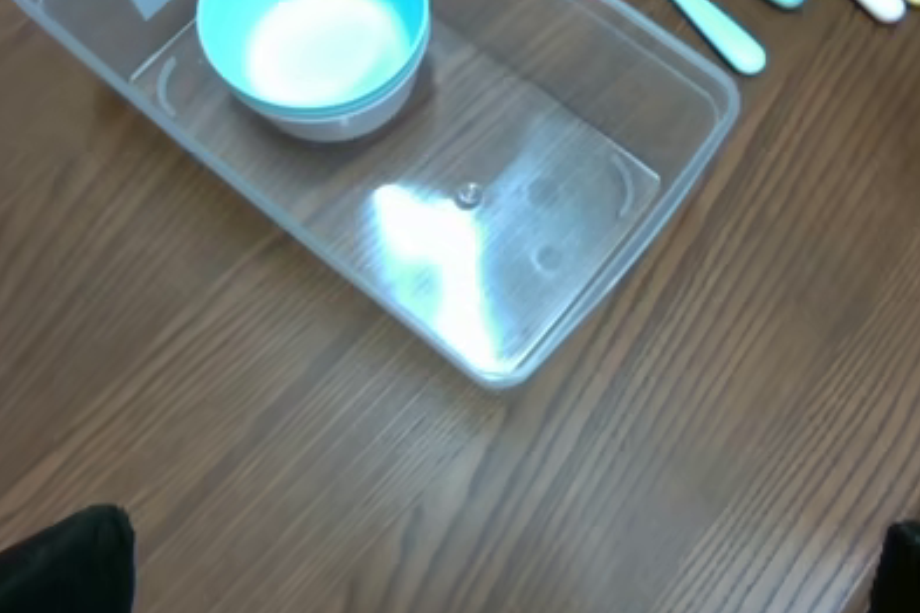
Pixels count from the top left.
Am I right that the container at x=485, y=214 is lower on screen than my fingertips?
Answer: no
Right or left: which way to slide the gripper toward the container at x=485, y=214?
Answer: left
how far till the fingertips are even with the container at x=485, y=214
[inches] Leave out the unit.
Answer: 13.2
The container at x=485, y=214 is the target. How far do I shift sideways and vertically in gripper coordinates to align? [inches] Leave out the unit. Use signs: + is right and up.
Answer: [-0.4, -3.5]
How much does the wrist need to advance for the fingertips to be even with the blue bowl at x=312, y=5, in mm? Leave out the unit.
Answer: 401
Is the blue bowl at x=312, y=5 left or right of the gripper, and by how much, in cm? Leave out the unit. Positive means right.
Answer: -11.4
